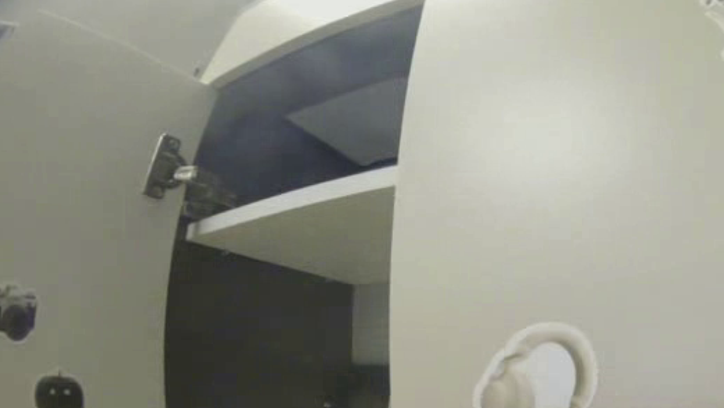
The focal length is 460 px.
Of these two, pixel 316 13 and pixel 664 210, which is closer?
pixel 664 210

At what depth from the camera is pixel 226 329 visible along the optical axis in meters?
0.390

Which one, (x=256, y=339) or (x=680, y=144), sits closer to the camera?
(x=680, y=144)

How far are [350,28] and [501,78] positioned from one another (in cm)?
17.4

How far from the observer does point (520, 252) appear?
0.164 metres

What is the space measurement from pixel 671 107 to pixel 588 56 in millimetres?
53

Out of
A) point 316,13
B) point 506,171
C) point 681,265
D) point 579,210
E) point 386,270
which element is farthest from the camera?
point 386,270

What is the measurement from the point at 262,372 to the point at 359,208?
22.3cm

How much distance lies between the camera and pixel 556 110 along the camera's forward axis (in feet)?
0.604

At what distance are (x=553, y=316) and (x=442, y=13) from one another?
21.9 cm

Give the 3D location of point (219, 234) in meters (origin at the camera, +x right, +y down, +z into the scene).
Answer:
(-0.124, 0.022, 0.376)

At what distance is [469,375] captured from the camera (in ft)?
0.505

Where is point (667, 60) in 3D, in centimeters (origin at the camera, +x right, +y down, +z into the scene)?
(12.8, -8.8, 16.7)

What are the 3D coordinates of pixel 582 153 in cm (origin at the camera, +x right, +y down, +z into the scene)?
(8.7, -2.7, 16.8)

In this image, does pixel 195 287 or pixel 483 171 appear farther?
pixel 195 287

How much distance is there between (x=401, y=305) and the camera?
0.182 m

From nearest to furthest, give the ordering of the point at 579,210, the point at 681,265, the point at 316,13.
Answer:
the point at 681,265 → the point at 579,210 → the point at 316,13

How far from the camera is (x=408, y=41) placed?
0.345 metres

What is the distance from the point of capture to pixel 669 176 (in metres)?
0.144

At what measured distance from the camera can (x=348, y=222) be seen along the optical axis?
33.6cm

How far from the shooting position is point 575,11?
0.684 ft

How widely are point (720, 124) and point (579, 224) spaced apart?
0.081 metres

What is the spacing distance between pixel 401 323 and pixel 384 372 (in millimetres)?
354
